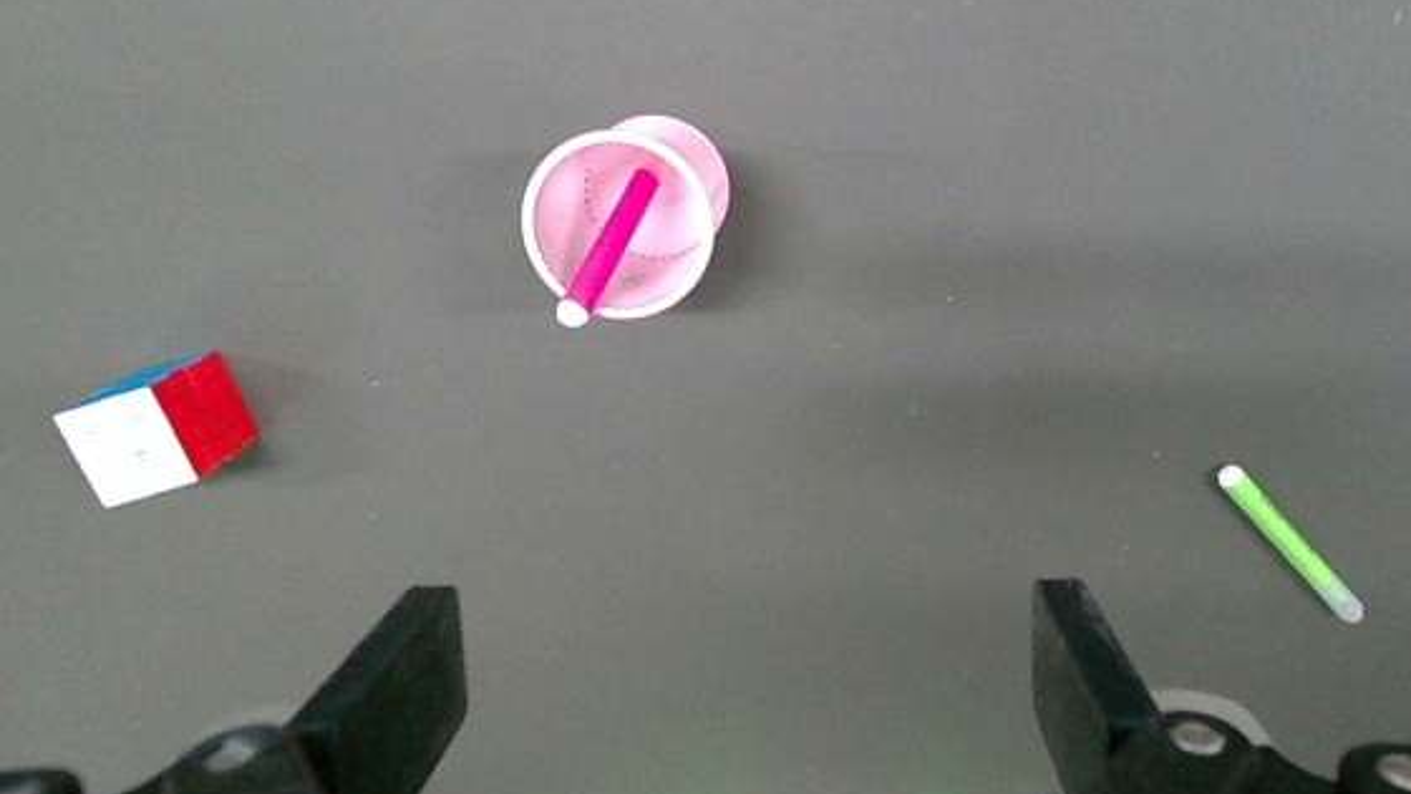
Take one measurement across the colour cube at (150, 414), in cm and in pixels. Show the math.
Physical span ≈ 6.6 cm
Edge pixels: (132, 377), (185, 483)
Span in the image = √((185 − 132)² + (483 − 377)²) = 119 px
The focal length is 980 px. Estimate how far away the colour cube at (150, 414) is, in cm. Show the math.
Depth = focal length × physical span ÷ span in the image = 980 × 6.6 ÷ 119 = 54.4 cm
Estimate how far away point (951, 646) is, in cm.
62.1
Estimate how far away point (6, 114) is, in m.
0.55
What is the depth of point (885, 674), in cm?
62.8
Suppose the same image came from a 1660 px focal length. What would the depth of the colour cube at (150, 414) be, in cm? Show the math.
Depth = focal length × physical span ÷ span in the image = 1660 × 6.6 ÷ 119 = 92.1 cm
